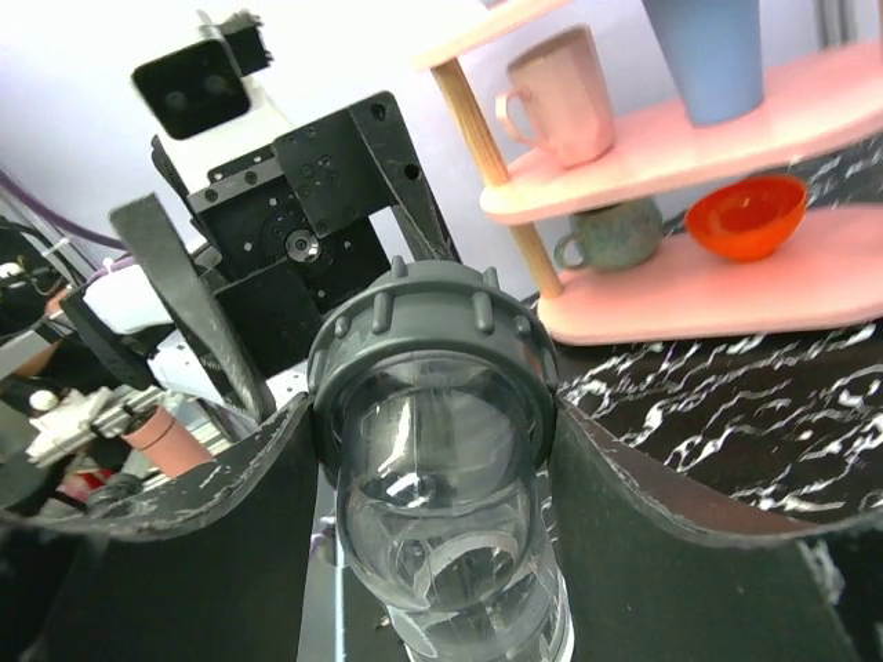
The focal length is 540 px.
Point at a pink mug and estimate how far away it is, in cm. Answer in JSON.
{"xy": [559, 86], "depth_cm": 49.0}
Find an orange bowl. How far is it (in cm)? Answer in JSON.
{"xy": [747, 219], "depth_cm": 57.0}
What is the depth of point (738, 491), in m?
0.409
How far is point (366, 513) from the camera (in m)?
0.119
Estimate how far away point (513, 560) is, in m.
0.123
